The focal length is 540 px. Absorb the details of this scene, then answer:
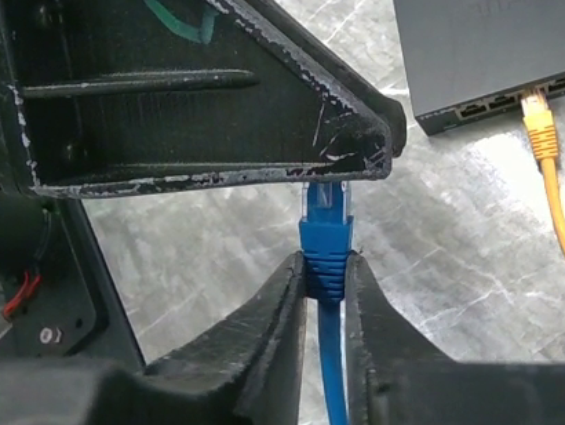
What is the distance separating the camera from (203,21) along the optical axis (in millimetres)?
122

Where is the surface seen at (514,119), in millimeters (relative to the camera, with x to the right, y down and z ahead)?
(120, -48, 268)

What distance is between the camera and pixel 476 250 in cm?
26.2

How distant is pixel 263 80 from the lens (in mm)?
124

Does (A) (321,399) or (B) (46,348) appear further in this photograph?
(B) (46,348)

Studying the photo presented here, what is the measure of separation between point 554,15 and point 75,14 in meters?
0.218

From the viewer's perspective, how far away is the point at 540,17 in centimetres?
24.8

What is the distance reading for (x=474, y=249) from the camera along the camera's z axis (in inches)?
10.31

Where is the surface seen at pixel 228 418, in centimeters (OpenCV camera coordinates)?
(-0.5, 2.1, 5.6)

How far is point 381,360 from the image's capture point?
0.078 metres

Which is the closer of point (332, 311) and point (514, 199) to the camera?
point (332, 311)

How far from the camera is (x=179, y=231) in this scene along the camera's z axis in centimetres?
36.3

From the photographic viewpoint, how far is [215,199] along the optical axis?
35.5 centimetres

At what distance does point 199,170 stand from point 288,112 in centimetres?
2.5

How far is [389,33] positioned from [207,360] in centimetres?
28.2

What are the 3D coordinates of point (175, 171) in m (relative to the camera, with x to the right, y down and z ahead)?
(-0.025, -0.010, 0.132)

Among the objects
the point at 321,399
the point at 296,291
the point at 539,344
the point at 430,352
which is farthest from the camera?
the point at 321,399

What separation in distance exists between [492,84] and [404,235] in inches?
3.47

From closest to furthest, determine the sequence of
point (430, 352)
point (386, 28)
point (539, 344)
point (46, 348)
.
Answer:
point (430, 352) < point (539, 344) < point (386, 28) < point (46, 348)

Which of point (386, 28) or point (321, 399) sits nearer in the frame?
point (321, 399)

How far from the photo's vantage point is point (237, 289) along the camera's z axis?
0.328 meters

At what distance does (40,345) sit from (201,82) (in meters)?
0.321

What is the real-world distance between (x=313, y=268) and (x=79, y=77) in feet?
0.240
